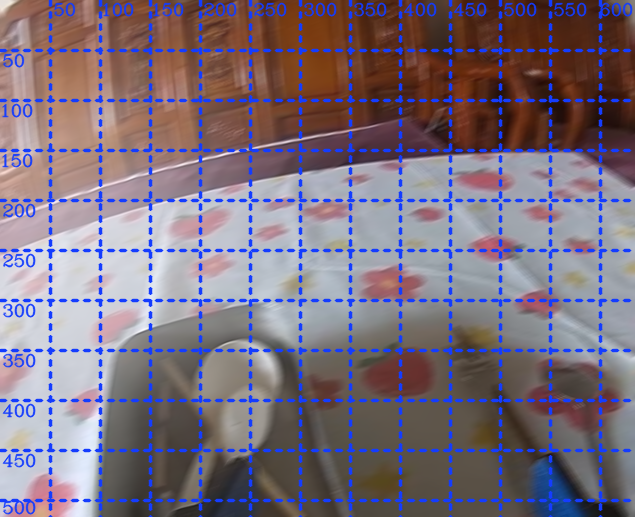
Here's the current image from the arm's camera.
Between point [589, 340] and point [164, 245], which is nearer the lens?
point [589, 340]
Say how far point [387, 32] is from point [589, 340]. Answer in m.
1.154 metres
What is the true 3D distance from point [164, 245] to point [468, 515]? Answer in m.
0.440 metres
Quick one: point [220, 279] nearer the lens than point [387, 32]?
yes
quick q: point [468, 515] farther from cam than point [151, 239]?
no
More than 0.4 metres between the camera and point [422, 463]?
no
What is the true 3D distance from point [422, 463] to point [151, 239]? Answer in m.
0.435 metres
